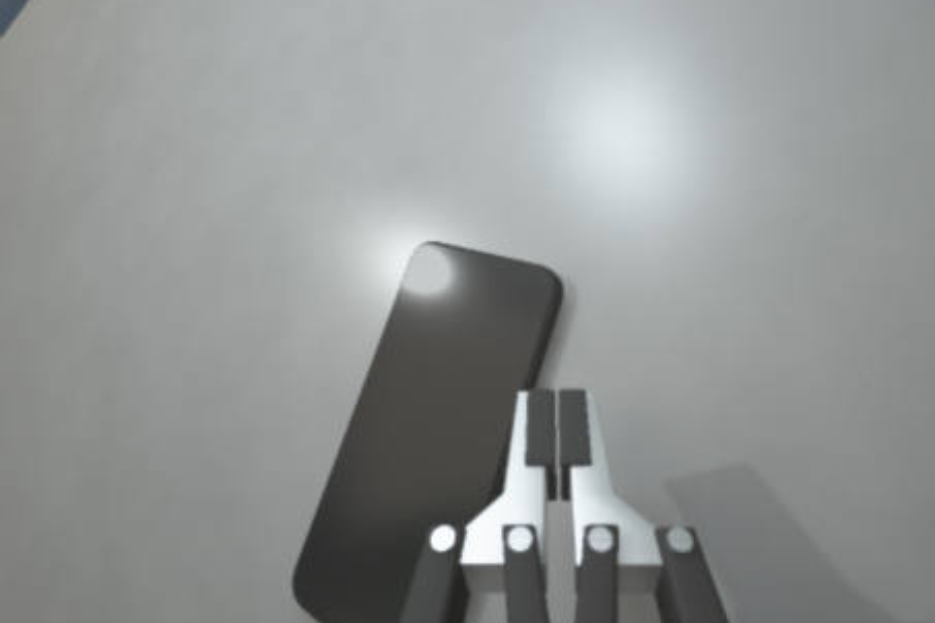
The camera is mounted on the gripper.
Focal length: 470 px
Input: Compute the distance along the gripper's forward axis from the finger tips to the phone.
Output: 2.4 cm along the approach axis.
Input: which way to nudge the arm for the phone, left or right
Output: From what I can see, left.
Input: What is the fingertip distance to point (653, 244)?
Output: Distance is 7.4 cm.
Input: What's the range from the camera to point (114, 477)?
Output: Roughly 25.8 cm from the viewpoint.
